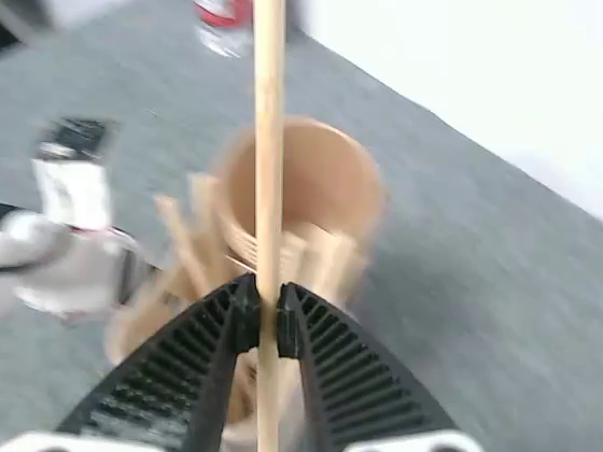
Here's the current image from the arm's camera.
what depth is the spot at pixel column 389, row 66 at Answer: 55.9 centimetres
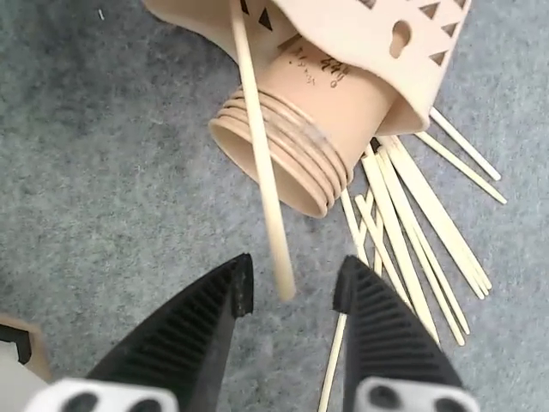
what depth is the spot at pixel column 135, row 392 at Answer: 7.2 centimetres
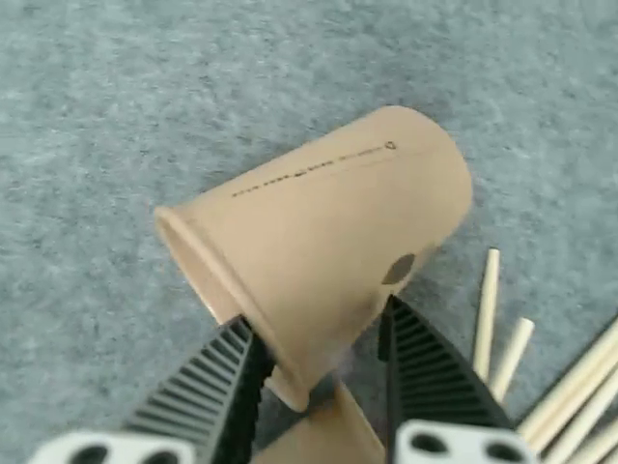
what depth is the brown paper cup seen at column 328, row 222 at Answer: 12.5 centimetres
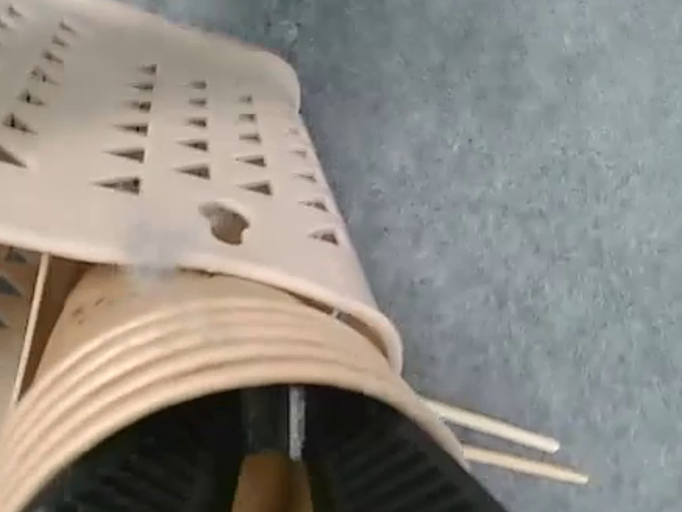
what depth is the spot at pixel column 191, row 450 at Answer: 10.1 centimetres
